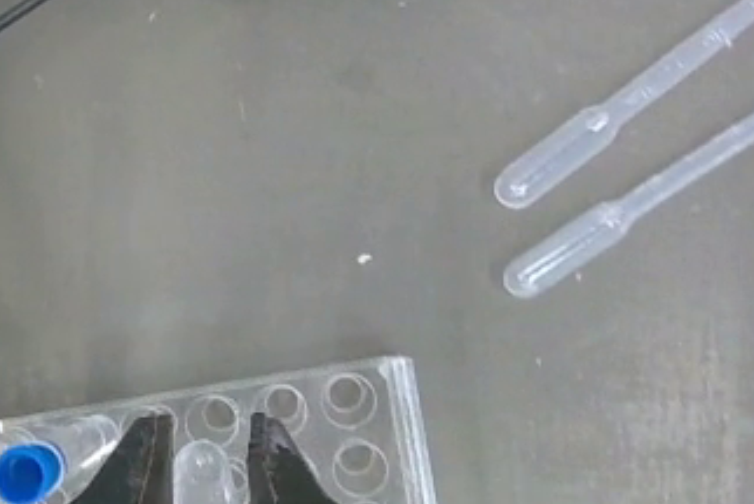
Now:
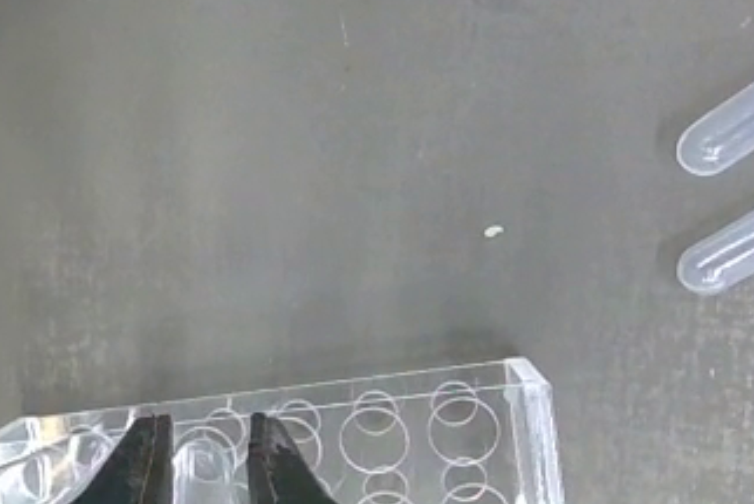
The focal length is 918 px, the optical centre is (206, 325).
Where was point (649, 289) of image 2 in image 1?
[485, 297]
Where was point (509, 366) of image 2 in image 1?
[385, 363]
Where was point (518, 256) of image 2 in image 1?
[385, 276]
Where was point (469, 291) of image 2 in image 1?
[348, 306]
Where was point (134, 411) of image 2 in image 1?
[82, 418]
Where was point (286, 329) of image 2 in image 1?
[205, 343]
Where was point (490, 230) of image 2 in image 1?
[362, 258]
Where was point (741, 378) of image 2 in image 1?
[560, 365]
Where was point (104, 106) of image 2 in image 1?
[54, 170]
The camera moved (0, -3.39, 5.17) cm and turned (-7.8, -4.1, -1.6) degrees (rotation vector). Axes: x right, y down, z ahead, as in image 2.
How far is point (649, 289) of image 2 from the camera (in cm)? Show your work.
Match in image 1: (485, 297)
Lens distortion: small
Without the rotation = (485, 297) rotated by (7.8, 4.1, 1.6) degrees = (565, 177)
Disparity in y = 177 - 289 = -112 px
Pixels from centre = 177 - 325 = -148 px
Depth = (focal length * move down - pixels from centre * move ahead) / disparity = (918 * (-3.39) - (-148) * 5.17) / (-112) = (-3112.02 - (-765.16)) / (-112) = -2346.86 / (-112) = 21.0 cm
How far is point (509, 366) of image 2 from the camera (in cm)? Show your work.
Match in image 1: (385, 363)
Lens distortion: small
Without the rotation = (385, 363) rotated by (7.8, 4.1, 1.6) degrees = (456, 243)
Disparity in y = 243 - 366 = -123 px
Pixels from centre = 243 - 325 = -82 px
Depth = (focal length * move down - pixels from centre * move ahead) / disparity = (918 * (-3.39) - (-82) * 5.17) / (-123) = (-3112.02 - (-423.94)) / (-123) = -2688.08 / (-123) = 21.9 cm
